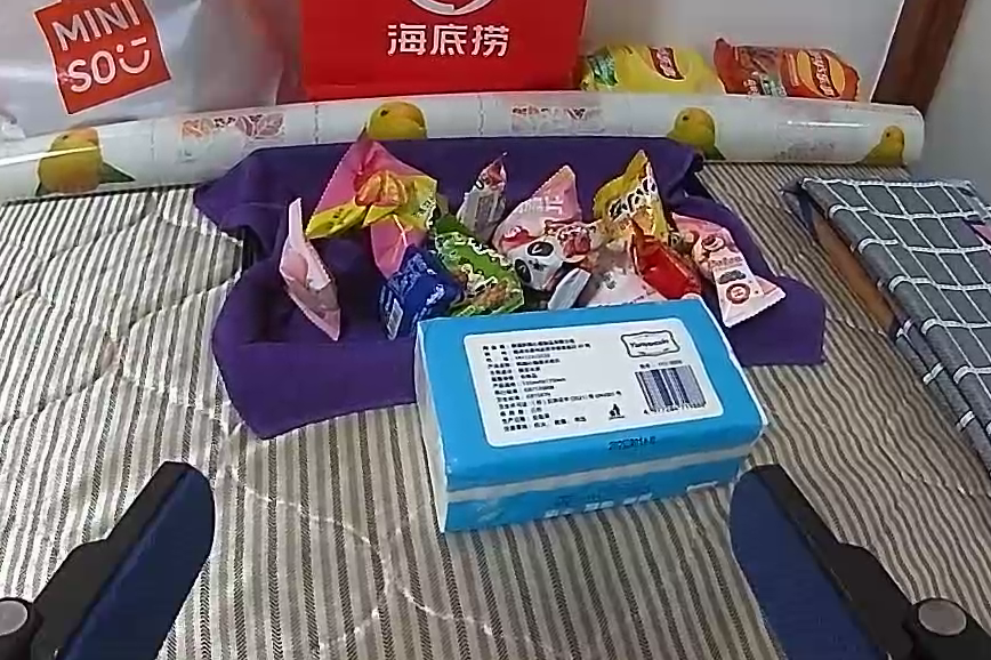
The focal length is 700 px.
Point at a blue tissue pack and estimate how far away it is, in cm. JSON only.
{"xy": [586, 400], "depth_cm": 30.9}
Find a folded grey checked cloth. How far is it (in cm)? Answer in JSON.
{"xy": [975, 310], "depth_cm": 44.0}
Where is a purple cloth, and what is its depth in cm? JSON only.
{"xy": [301, 365], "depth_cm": 34.5}
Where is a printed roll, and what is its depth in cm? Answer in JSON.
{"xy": [450, 130], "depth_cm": 51.6}
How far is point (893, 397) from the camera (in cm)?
40.0
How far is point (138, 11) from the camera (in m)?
0.435
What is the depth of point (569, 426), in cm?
29.8
